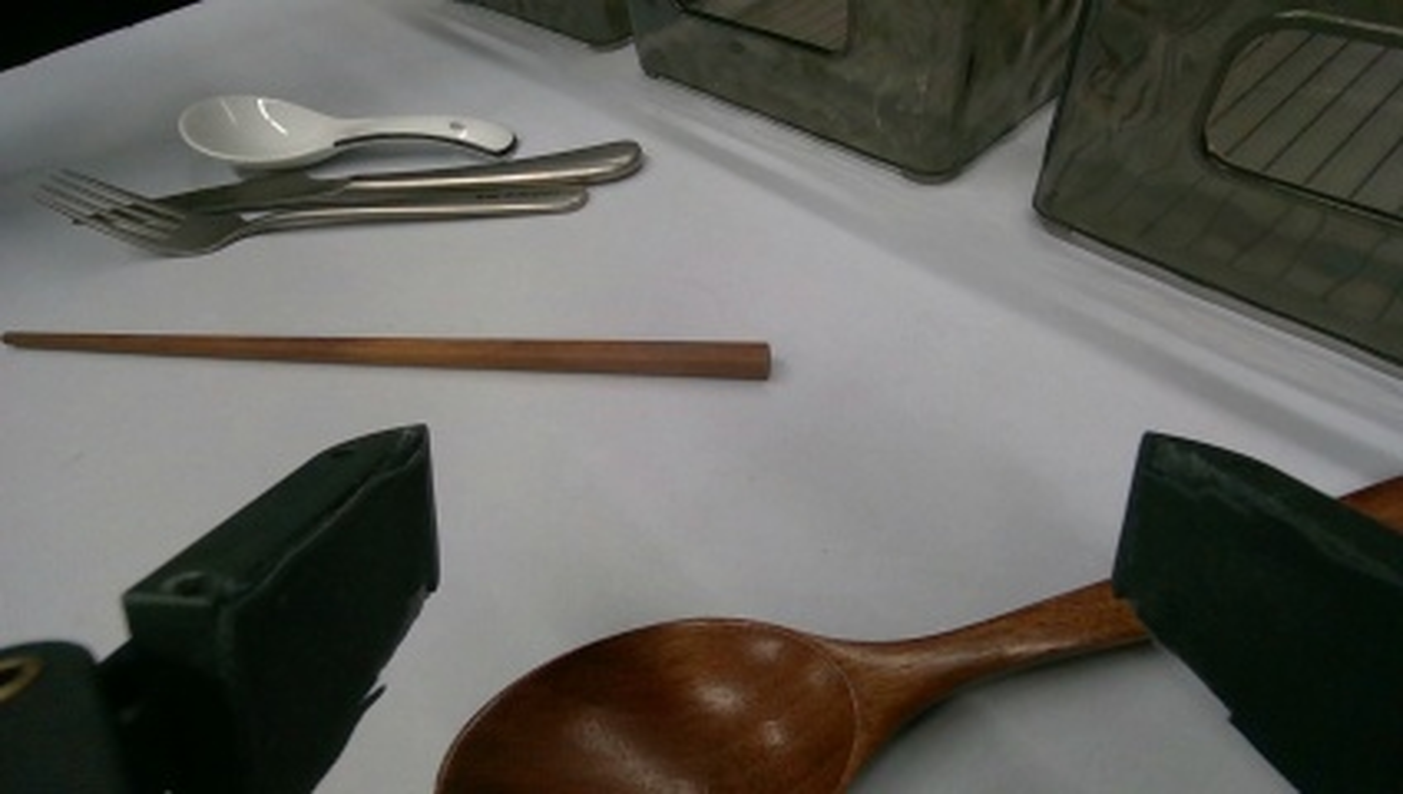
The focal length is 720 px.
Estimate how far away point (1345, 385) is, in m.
0.15
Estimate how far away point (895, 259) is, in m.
0.19
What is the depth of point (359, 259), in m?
0.23
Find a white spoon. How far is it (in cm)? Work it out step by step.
Location: (256, 130)
Endpoints: (183, 132), (511, 132)
Size in the image = 511 - 183 = 328 px
Actual size ≈ 13.0 cm
Depth = focal length · actual size / size in the image = 720 · 13.0 / 328 = 28.5 cm
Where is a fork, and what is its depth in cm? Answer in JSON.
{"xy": [177, 233], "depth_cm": 25.9}
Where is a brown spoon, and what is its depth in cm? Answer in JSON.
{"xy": [713, 706], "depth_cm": 11.6}
